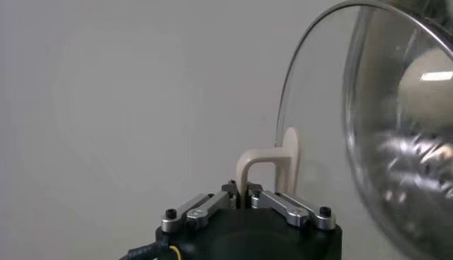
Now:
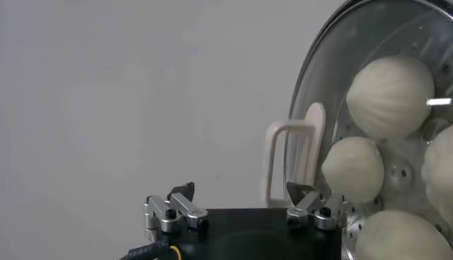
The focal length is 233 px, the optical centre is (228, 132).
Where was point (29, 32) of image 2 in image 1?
out of view
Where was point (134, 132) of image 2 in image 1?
[177, 74]
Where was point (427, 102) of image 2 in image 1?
out of view
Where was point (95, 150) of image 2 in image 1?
[141, 94]
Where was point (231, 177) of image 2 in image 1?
[279, 119]
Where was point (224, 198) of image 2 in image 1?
[271, 140]
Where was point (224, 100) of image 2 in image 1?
[271, 35]
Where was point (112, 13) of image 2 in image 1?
out of view
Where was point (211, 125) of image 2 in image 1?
[257, 63]
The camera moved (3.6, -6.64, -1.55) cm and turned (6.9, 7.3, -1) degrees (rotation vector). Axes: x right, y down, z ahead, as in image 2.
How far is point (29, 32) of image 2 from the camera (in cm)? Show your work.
Match in image 1: out of view, so can't triangulate
Depth ≈ 49.3 cm
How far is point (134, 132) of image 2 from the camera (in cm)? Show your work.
Match in image 1: (177, 74)
Lens distortion: small
Without the rotation = (177, 74) rotated by (-6.9, -7.3, 1) degrees = (147, 100)
Disparity in y = 100 - 132 = -32 px
Pixels from centre = 100 - 132 = -32 px
Depth = (focal length * move down - pixels from centre * move ahead) / disparity = (233 * (-6.64) - (-32) * (-1.55)) / (-32) = (-1547.12 - 49.6) / (-32) = -1596.72 / (-32) = 49.9 cm
